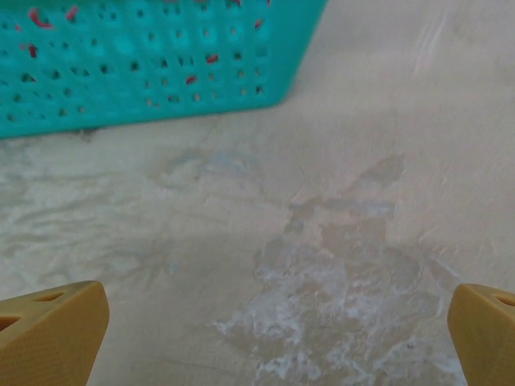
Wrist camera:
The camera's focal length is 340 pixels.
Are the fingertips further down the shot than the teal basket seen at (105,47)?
Yes.
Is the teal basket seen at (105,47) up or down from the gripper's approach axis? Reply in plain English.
Shift up.
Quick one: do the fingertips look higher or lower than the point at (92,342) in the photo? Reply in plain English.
The fingertips are higher in the photo.
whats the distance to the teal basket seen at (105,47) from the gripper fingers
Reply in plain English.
0.110 m, roughly.
